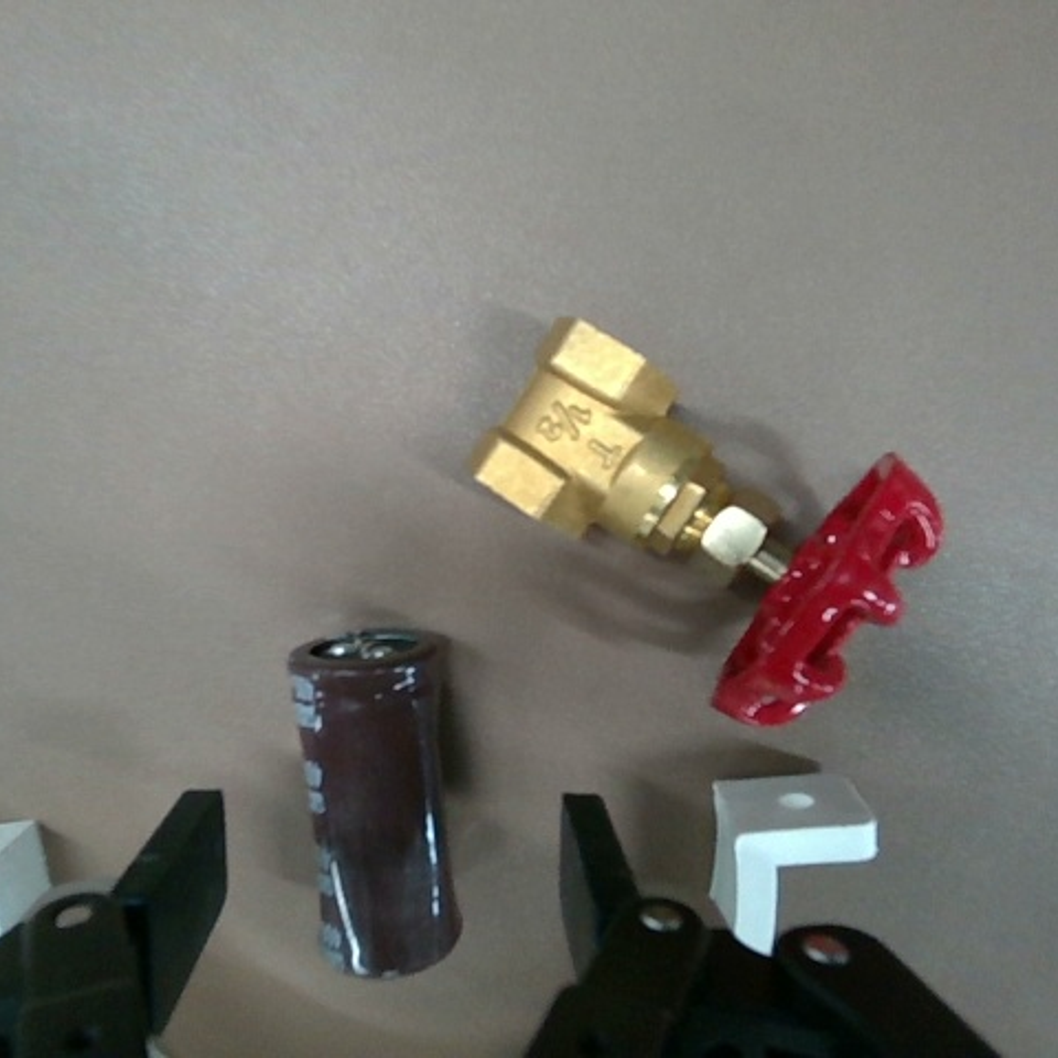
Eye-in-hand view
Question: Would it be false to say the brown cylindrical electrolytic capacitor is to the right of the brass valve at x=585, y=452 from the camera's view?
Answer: yes

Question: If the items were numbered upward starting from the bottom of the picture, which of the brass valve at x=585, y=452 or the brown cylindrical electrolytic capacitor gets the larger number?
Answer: the brass valve

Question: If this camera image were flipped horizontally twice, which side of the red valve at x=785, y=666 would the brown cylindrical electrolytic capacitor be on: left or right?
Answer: left

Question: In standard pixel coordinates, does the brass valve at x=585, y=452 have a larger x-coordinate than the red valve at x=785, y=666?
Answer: no

